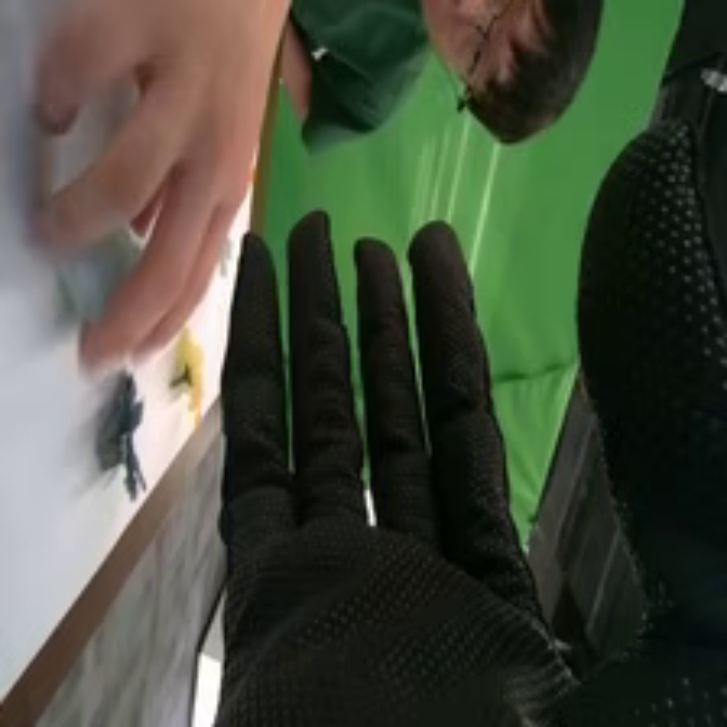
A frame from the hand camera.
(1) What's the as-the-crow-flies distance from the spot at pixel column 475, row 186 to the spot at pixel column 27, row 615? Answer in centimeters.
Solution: 119.5 centimeters
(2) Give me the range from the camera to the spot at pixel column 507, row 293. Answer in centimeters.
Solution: 123.4 centimeters
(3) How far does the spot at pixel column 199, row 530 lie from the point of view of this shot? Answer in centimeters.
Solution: 211.3 centimeters
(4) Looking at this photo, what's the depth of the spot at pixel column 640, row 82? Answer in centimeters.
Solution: 108.8 centimeters
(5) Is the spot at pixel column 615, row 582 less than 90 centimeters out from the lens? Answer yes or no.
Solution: No
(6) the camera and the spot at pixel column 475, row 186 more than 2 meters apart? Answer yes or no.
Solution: No
